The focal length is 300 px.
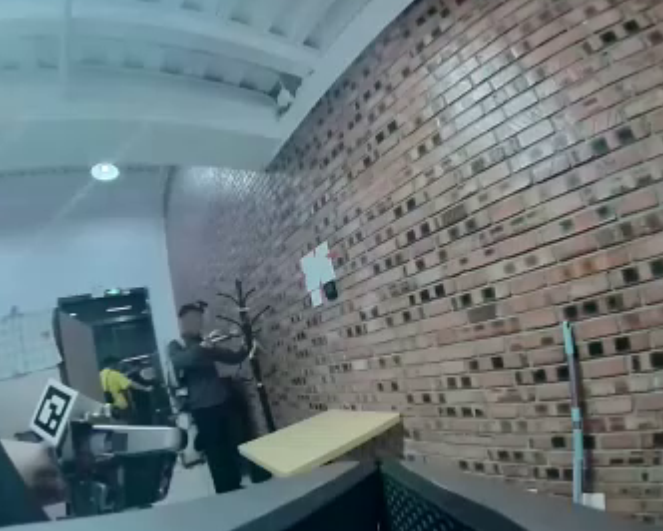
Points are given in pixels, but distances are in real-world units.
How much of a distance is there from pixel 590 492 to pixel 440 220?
1.103 m

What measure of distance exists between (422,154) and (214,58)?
1575 millimetres

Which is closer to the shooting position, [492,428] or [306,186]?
[492,428]

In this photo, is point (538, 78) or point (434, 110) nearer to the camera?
point (538, 78)

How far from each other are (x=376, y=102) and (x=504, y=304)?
3.534 feet

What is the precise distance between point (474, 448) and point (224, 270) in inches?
117.25

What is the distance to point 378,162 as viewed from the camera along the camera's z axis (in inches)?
53.72

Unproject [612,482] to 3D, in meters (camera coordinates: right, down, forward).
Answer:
(0.845, 0.637, 0.525)

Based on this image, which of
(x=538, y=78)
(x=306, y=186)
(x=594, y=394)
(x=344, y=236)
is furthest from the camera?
(x=306, y=186)

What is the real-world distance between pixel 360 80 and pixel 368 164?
1.533 ft

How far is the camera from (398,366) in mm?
1280

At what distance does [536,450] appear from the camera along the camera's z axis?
0.750m

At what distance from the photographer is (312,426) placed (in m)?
1.473

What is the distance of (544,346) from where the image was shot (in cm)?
76.9

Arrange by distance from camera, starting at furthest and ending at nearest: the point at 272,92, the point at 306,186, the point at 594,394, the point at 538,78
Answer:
1. the point at 272,92
2. the point at 306,186
3. the point at 538,78
4. the point at 594,394

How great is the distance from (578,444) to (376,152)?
138.9 centimetres

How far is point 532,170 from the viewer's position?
2.652ft

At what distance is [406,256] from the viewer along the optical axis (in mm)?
1235

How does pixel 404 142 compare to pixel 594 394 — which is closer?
pixel 594 394

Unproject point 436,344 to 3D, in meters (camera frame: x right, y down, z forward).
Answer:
(0.413, 0.308, 1.112)

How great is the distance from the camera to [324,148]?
5.588 ft

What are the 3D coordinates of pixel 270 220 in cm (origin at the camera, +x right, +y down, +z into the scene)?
(-45.8, -34.0, 229.6)

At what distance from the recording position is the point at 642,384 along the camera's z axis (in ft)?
1.697
